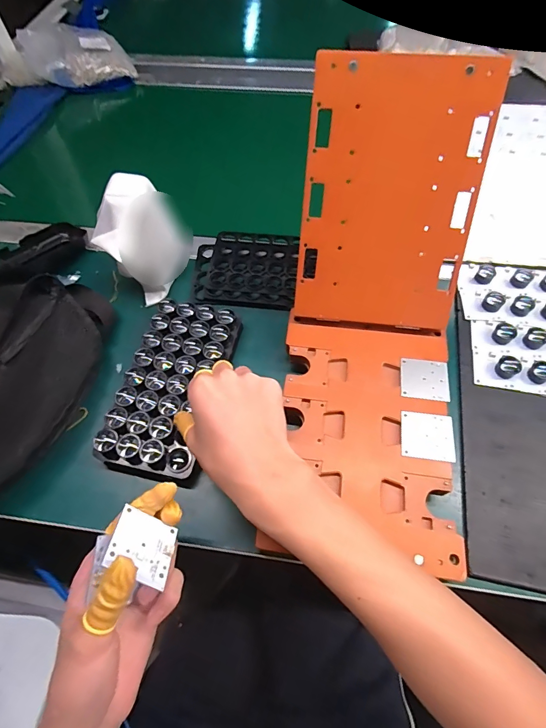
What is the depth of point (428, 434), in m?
0.35
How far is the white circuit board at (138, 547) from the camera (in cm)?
25.9
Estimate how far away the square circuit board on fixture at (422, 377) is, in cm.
38.6
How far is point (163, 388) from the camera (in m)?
0.39
